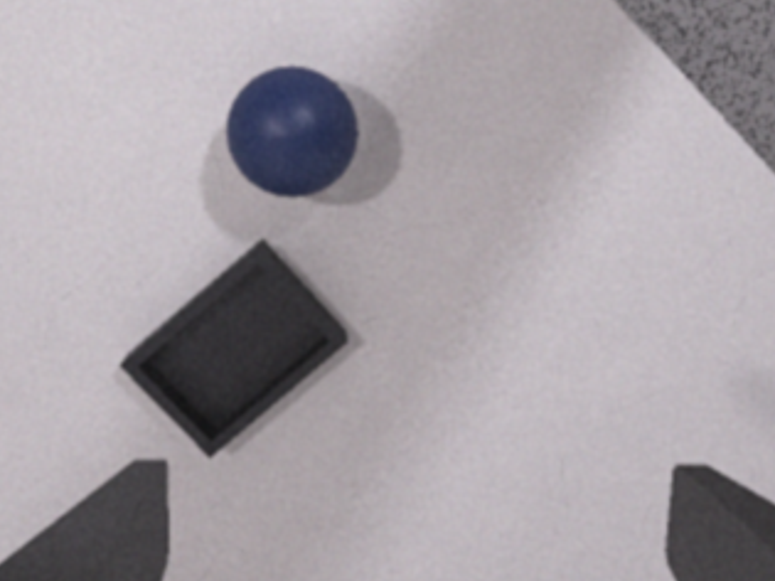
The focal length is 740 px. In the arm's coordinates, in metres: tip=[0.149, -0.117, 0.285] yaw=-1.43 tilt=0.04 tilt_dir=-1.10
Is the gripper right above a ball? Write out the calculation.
Ball: at (291, 131)
Spot straight below the gripper: (347, 173)
Offset right in the image ≈ -0.028 m
Offset up in the image ≈ 0.027 m
Image right, in the arm's axes = (cos(yaw), sin(yaw)) = (cos(-1.43), sin(-1.43)) = (0.140, -0.990)
Image up, in the arm's axes = (-sin(yaw), cos(yaw)) = (0.990, 0.140)
Move = offset right × image right + offset up × image up = -0.028 × (0.140, -0.990) + 0.027 × (0.990, 0.140) = (0.023, 0.032) m
Goal = tip + move = (0.149, -0.117) + (0.023, 0.032) = (0.172, -0.085) m
Distance to move = √(0.023² + 0.032²) = 0.039 m
Lined up (within 0.02 m)? 0.039 ≥ 0.02, so no
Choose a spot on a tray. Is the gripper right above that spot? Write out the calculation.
Tray: at (234, 348)
Spot straight below the gripper: (347, 173)
Offset right in the image ≈ -0.062 m
Offset up in the image ≈ -0.101 m
Image right, in the arm's axes = (cos(yaw), sin(yaw)) = (cos(-1.43), sin(-1.43)) = (0.140, -0.990)
Image up, in the arm's axes = (-sin(yaw), cos(yaw)) = (0.990, 0.140)
Move = offset right × image right + offset up × image up = -0.062 × (0.140, -0.990) + (-0.101) × (0.990, 0.140) = (-0.109, 0.047) m
Goal = tip + move = (0.149, -0.117) + (-0.109, 0.047) = (0.040, -0.070) m
Distance to move = √((-0.109)² + 0.047²) = 0.119 m
Lined up (within 0.02 m)? 0.119 ≥ 0.02, so no
